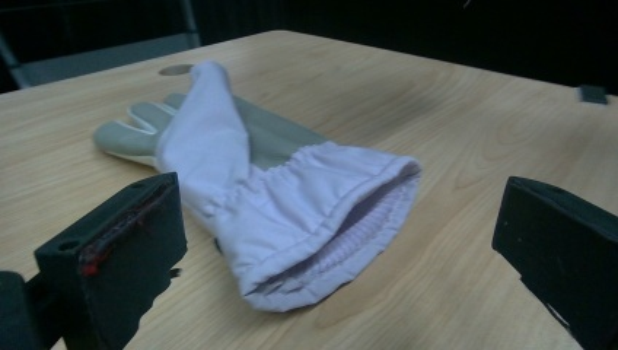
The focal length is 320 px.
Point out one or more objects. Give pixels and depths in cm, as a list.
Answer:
- grey glove [292,197]: 15.5 cm

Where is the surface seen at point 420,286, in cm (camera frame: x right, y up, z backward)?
(5.2, -5.2, -14.5)

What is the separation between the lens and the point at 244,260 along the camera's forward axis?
12.8cm

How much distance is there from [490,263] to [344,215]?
0.078 metres

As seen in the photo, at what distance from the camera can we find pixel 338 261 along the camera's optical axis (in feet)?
0.494

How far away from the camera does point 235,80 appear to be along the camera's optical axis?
385 millimetres

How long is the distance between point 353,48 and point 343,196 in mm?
391

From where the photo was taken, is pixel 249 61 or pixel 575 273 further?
pixel 249 61

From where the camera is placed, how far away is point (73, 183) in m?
0.223

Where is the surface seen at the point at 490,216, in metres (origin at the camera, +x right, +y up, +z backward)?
(0.105, -0.024, -0.180)

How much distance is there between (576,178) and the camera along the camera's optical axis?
20.5 centimetres

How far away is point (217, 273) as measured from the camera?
15.5 centimetres

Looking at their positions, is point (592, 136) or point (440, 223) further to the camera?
point (592, 136)

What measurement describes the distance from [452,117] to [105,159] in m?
0.294

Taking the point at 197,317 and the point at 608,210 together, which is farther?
the point at 608,210

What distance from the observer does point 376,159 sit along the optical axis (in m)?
0.172

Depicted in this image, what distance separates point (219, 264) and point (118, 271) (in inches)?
4.04

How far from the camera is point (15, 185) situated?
0.222 m
